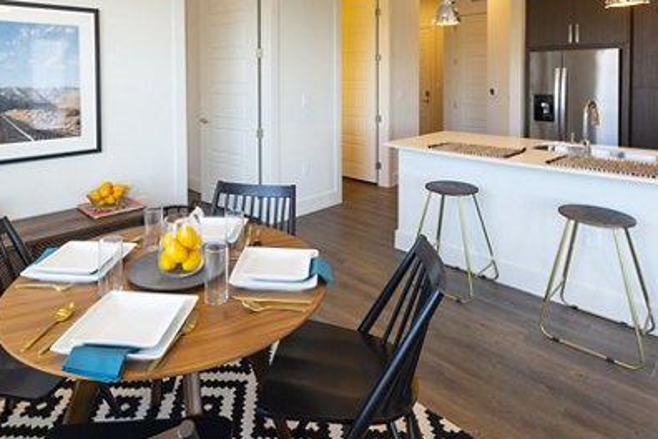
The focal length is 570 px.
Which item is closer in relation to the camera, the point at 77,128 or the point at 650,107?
the point at 77,128

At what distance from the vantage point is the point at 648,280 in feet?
10.5

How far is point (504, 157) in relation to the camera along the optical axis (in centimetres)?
371

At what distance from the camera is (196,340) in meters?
1.42

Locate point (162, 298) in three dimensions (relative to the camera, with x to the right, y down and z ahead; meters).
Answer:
(-0.47, 0.22, 1.58)

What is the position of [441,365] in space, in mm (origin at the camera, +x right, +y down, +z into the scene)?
(538, 704, 2814)

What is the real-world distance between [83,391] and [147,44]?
2.83 m

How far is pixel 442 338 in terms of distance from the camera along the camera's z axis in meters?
3.09

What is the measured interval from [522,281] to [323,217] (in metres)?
2.27

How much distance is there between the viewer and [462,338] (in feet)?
10.2

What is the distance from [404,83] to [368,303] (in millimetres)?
3955

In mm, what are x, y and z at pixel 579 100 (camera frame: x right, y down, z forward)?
(2635, -1261, 6206)

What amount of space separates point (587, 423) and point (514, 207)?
171 centimetres

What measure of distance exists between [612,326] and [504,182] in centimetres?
110

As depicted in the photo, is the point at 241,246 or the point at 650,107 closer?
the point at 241,246

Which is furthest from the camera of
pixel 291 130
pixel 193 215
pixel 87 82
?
pixel 291 130

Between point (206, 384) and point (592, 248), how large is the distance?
2310mm

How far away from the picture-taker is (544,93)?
6486 millimetres

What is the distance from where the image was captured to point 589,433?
2300 millimetres

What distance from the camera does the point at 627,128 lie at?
6.01 m

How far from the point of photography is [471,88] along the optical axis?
8967mm

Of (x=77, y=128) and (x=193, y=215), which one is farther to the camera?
(x=77, y=128)

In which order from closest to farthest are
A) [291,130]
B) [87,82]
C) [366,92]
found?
[87,82]
[291,130]
[366,92]
